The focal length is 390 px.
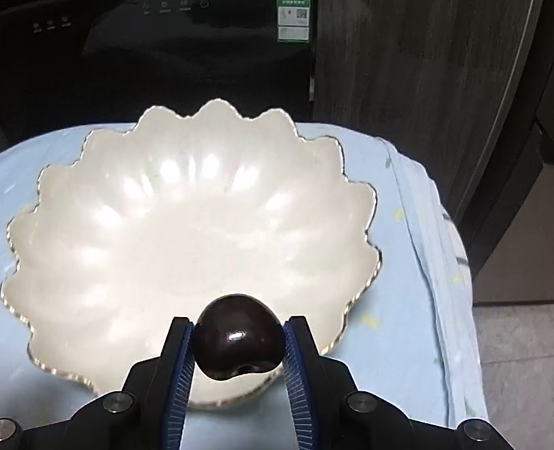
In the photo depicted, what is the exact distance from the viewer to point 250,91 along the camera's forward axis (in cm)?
57.1

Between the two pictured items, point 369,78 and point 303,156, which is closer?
point 303,156

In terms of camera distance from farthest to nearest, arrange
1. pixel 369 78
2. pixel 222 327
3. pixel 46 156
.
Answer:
1. pixel 369 78
2. pixel 46 156
3. pixel 222 327

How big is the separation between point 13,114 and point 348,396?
757 millimetres

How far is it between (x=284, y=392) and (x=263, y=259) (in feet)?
0.365

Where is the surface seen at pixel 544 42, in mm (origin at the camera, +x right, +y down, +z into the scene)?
(394, -257, 431)

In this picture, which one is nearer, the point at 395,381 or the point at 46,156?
the point at 395,381

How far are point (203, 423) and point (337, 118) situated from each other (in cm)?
48.9

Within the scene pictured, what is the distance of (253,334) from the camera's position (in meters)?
0.112

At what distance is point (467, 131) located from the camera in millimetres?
597

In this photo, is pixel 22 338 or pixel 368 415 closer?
pixel 368 415

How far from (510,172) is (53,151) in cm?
68.3

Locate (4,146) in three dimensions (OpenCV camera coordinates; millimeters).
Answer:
(-545, -159, 650)

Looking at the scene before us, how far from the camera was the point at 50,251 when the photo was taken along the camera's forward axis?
0.956 feet

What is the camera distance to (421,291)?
0.997ft

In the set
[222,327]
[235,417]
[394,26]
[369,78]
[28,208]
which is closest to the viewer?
[222,327]

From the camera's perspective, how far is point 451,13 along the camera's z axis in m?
0.447

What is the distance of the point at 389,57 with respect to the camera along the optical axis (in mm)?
511

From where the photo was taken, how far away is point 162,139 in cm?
36.4

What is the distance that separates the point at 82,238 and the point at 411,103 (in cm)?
49.5

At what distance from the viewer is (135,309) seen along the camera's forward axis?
11.45 inches

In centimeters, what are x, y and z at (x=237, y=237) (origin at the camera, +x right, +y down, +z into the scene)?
(-3.4, 1.1, 33.7)

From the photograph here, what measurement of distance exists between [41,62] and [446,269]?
632 millimetres
